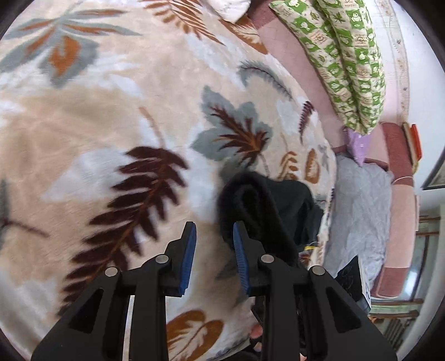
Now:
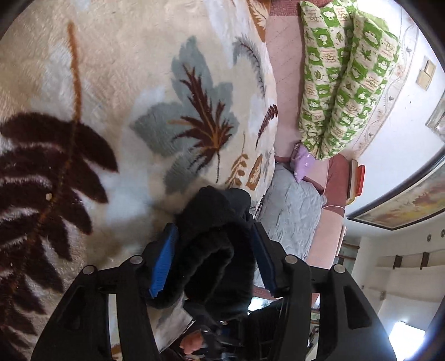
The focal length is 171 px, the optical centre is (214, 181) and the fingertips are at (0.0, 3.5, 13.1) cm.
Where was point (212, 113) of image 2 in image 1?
[243, 127]
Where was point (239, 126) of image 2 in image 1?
[274, 129]
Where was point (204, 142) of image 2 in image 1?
[244, 147]
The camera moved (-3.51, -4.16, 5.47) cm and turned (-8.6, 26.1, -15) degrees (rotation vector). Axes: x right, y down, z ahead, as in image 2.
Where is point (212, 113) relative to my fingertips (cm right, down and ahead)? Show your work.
In image 1: (243, 127)
Lens distortion: too large to triangulate
Depth by eye ≈ 15.5 cm
Right of the camera ≈ -0.1 cm
Down from the camera ≈ -6.6 cm
Offset = (right, down, depth) - fingertips = (-0.1, -6.6, 15.5) - (0.0, 3.5, 13.1) = (-0.1, -10.1, 2.4) cm
Would closing now pinch that exact spot? no
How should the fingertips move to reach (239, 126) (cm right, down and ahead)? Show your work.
In image 1: (274, 129)
Lens distortion: too large to triangulate
Depth by eye ≈ 23.6 cm
Right of the camera ≈ 3.7 cm
Down from the camera ≈ -8.0 cm
Offset = (right, down, depth) - fingertips = (3.7, -8.0, 23.6) - (0.0, 3.5, 13.1) = (3.7, -11.5, 10.5) cm
Would closing now pinch that exact spot? no
